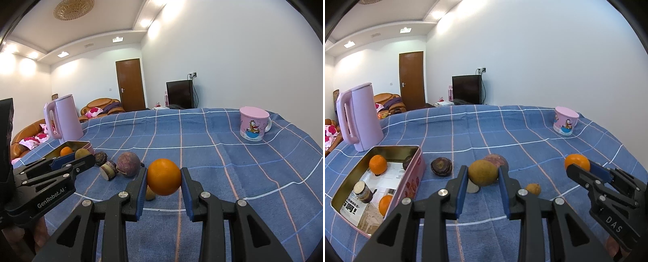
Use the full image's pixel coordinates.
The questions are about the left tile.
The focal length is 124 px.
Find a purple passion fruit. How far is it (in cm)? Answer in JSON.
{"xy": [128, 164], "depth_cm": 21.6}
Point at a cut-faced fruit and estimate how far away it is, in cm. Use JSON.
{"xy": [109, 170], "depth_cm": 22.1}
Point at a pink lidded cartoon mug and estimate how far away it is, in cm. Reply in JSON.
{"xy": [254, 124], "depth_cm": 27.9}
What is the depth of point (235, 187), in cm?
16.7
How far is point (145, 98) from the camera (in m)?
4.407
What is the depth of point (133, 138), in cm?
41.2
